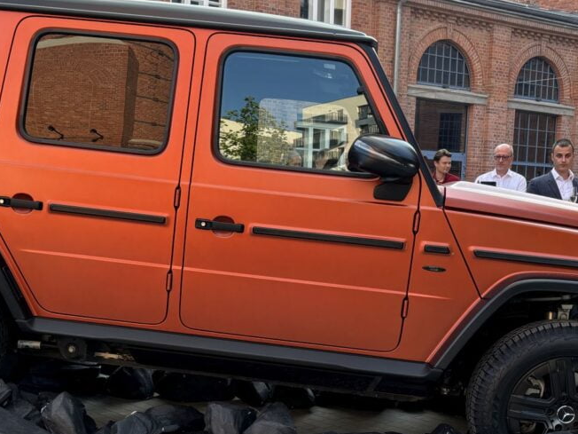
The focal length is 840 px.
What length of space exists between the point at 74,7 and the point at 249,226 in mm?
1495

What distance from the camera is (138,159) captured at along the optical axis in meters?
4.38

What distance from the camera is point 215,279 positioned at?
4.31m

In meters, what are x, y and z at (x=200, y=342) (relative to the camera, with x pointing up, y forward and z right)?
(-0.65, 4.36, -0.46)

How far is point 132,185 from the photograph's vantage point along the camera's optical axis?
14.2ft

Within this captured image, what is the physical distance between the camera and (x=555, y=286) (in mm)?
4252

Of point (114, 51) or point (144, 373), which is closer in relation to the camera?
point (114, 51)

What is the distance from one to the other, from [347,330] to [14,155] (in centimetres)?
196

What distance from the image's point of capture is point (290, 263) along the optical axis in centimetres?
426

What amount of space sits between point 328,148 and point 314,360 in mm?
1079

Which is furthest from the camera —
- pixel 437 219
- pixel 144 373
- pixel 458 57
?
pixel 458 57

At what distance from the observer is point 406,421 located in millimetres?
5583

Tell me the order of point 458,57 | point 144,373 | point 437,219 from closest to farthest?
1. point 437,219
2. point 144,373
3. point 458,57

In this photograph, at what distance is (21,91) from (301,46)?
149cm

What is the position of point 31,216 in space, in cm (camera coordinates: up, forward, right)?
(0, 438, -135)

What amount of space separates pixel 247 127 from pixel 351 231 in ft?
2.50

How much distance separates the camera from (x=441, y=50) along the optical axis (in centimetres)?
2570

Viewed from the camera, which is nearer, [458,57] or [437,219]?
[437,219]

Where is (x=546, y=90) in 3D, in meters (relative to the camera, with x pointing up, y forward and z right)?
(4.10, 28.63, 8.42)

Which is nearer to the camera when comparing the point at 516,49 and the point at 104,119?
the point at 104,119

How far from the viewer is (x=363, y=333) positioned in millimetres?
4292

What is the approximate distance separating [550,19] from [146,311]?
85.5 feet

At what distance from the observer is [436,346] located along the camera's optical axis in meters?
4.30
